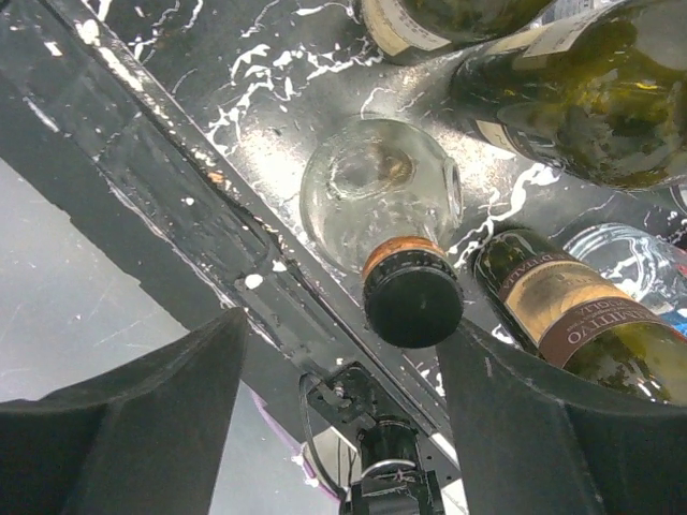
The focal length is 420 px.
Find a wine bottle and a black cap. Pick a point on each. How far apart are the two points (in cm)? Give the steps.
Wine bottle: pixel (413, 31), depth ≈ 17.4 cm
Black cap: pixel (411, 294), depth ≈ 11.9 cm
Offset in the image plane ≈ 10.6 cm
Depth offset = 17.4 - 11.9 = 5.5 cm
Distance = sqrt(offset in the image plane^2 + depth offset^2) = sqrt(10.6^2 + 5.5^2) = 11.9 cm
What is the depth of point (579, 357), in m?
0.220
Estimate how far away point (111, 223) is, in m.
0.371
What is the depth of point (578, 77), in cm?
15.9
